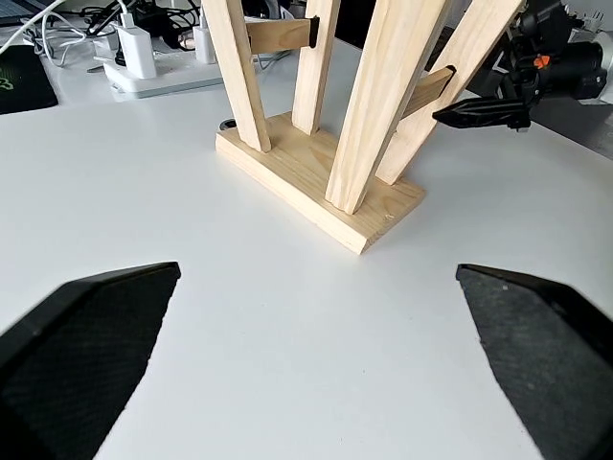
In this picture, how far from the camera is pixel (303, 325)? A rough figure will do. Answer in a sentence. Pixel (303, 325) appears at a camera distance of 24 cm.
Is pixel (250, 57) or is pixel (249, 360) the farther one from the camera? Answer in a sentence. Between pixel (250, 57) and pixel (249, 360), the one lying at greater depth is pixel (250, 57).
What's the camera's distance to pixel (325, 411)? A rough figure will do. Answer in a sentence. Measured from the camera, pixel (325, 411) is 20 cm away.
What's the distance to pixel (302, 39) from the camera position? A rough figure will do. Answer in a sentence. Measured from the camera, pixel (302, 39) is 31 cm away.
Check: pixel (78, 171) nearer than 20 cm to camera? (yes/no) no
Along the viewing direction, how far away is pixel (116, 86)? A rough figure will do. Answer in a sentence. The distance between the camera and pixel (116, 86) comes out to 46 cm.
